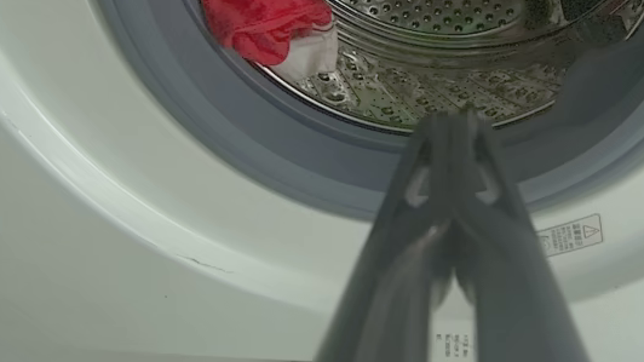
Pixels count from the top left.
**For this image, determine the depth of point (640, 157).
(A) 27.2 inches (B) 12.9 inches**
(B) 12.9 inches

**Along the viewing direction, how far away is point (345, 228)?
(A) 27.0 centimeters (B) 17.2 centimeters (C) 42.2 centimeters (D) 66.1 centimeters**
(C) 42.2 centimeters

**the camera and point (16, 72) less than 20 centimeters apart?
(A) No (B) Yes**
(A) No

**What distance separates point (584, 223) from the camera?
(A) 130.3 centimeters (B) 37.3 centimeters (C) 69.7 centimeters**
(B) 37.3 centimeters

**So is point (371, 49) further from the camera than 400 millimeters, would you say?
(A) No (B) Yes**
(B) Yes

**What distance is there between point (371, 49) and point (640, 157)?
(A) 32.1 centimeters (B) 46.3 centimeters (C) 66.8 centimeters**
(B) 46.3 centimeters

